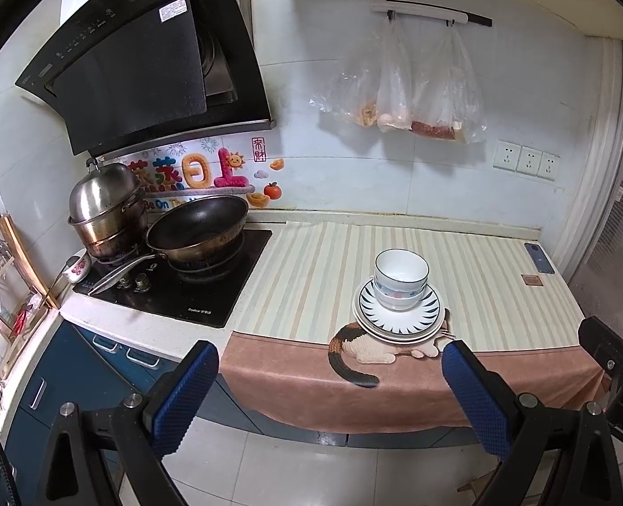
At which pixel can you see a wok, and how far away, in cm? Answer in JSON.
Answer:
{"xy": [198, 231], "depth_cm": 77.2}

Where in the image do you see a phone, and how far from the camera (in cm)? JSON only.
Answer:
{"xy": [538, 259], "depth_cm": 66.7}

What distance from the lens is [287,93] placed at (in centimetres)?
66.3

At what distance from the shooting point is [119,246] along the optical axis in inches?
28.13

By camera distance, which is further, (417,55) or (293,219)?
(293,219)

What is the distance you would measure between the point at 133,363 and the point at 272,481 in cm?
71.6

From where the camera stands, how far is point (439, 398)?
436mm

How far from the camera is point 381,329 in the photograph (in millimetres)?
510

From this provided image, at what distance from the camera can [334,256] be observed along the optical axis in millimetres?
760

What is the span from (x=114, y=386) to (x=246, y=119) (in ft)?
3.939

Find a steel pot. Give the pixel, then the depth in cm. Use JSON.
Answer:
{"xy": [104, 209], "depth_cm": 63.3}

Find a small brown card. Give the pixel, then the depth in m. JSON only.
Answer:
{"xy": [532, 281], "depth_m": 0.607}

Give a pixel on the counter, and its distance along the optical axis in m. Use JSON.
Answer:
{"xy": [483, 271], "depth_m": 0.661}

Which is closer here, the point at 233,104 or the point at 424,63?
the point at 424,63

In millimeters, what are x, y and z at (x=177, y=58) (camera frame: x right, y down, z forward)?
(-300, -425, 431)

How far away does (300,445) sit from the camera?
94.3cm

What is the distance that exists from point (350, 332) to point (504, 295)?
16.97 inches

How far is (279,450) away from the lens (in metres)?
0.928

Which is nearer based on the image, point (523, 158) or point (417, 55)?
point (417, 55)

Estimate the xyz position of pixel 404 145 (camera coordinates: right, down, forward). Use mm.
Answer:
(259, -306, 699)

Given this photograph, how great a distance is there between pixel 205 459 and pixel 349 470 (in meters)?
0.622

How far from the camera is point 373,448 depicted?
881 millimetres
